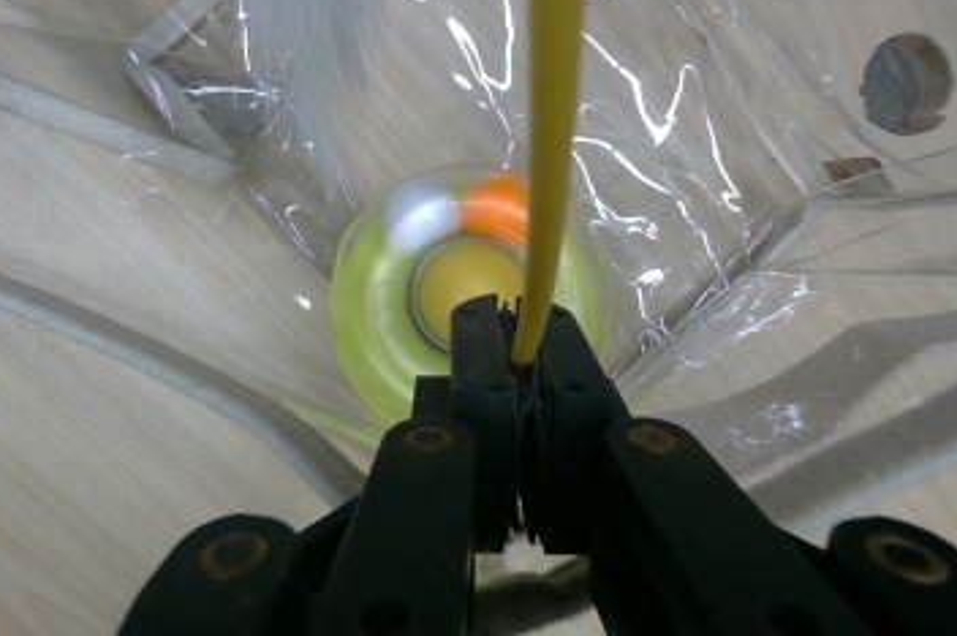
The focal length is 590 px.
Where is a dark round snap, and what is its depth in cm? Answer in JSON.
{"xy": [903, 85], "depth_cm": 28.0}
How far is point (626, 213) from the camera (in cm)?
26.4
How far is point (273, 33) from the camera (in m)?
0.23
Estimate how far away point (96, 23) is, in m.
0.22
